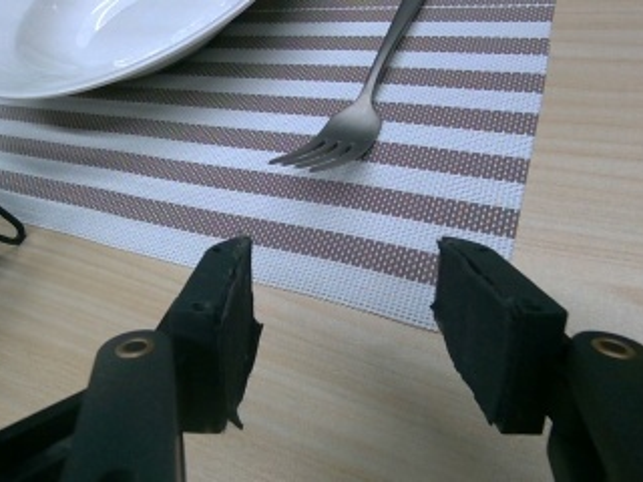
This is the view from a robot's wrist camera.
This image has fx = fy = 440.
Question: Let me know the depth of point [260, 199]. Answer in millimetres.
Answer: Approx. 175 mm.

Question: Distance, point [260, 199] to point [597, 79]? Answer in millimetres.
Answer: Approx. 139 mm.

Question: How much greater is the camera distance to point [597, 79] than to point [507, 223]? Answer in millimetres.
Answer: Approx. 25 mm.

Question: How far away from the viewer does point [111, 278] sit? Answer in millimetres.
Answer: Approx. 171 mm.

